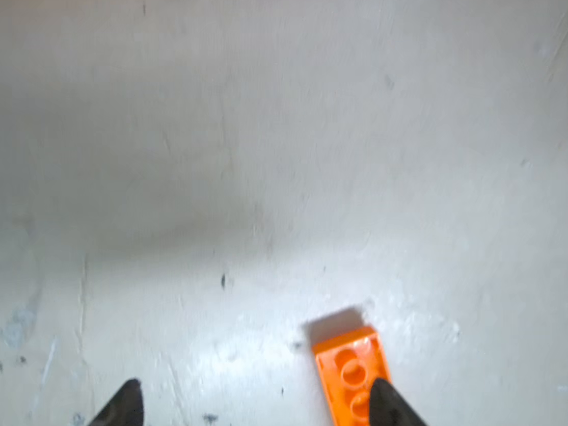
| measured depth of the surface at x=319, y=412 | 18.0 cm |
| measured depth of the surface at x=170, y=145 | 15.4 cm |
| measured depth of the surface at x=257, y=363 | 17.2 cm |
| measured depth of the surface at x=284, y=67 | 15.8 cm |
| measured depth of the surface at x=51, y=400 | 15.8 cm |
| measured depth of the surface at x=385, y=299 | 17.9 cm |
